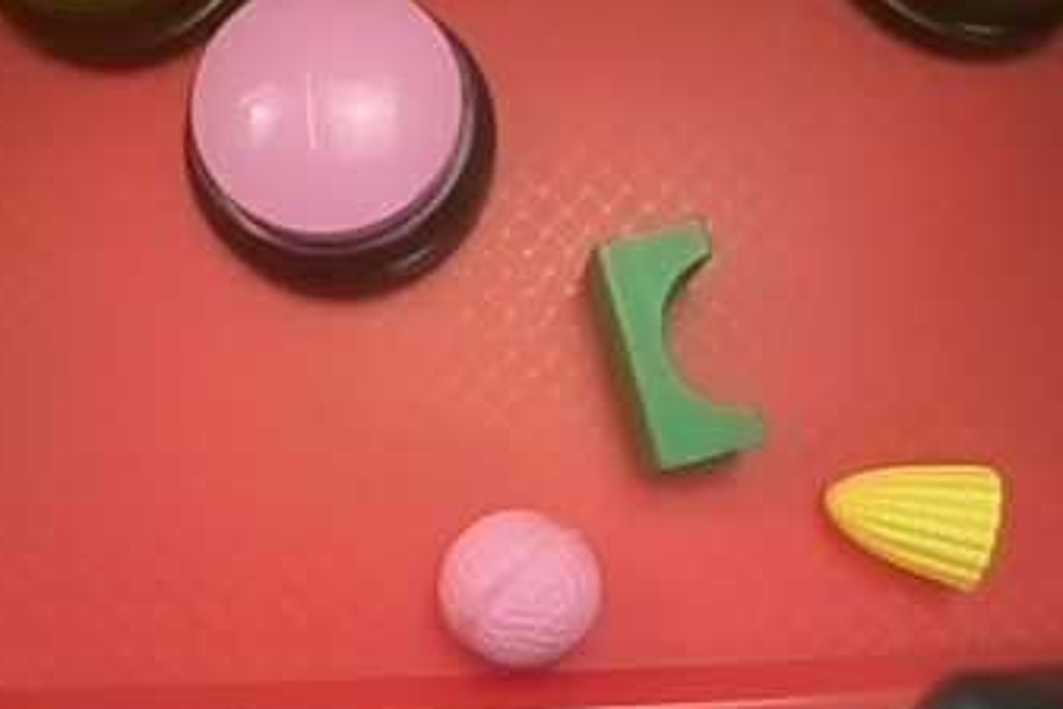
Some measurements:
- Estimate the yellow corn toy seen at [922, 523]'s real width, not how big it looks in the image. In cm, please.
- About 2.9 centimeters, judging by the image.
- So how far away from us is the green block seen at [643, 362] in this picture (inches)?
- Approximately 10.6 inches.
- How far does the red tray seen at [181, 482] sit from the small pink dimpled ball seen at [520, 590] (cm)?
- Around 10.3 centimeters.
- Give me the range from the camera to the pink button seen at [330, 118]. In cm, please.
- It's 26.6 centimeters away.
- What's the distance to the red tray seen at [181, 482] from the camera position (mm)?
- Estimated at 290 millimeters.
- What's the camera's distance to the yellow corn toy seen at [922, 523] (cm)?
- Close to 27.0 centimeters.
